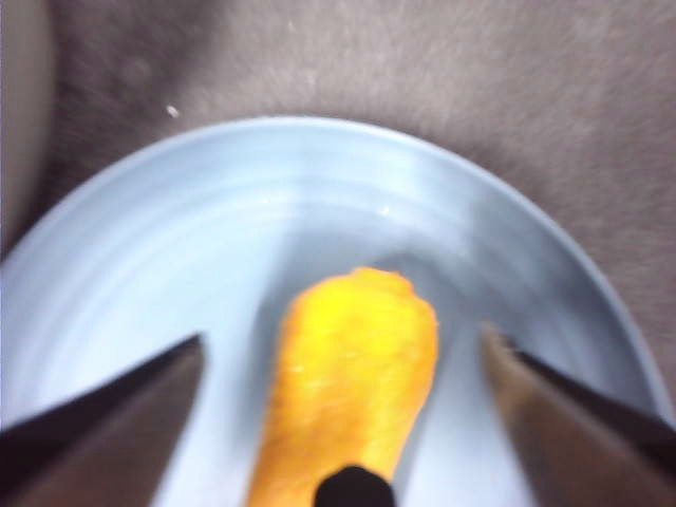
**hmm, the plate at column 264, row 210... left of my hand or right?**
left

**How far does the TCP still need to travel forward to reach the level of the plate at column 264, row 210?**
around 2.9 cm

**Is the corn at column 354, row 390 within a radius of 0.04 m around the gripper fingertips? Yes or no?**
yes

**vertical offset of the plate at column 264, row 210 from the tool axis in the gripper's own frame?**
3.1 cm up

